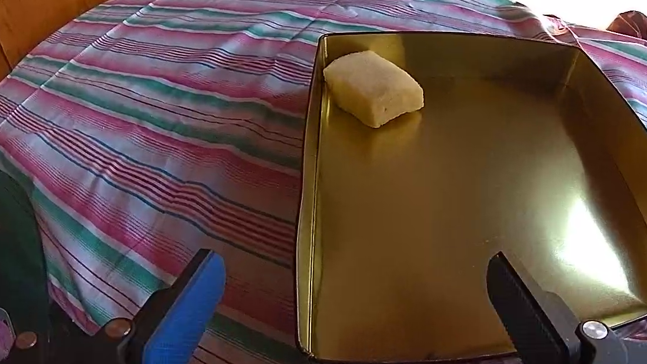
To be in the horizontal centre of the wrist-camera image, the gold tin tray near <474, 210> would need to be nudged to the left.
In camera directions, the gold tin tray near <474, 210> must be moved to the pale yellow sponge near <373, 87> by 0.070 meters to the left, 0.093 meters up and 0.045 meters forward.
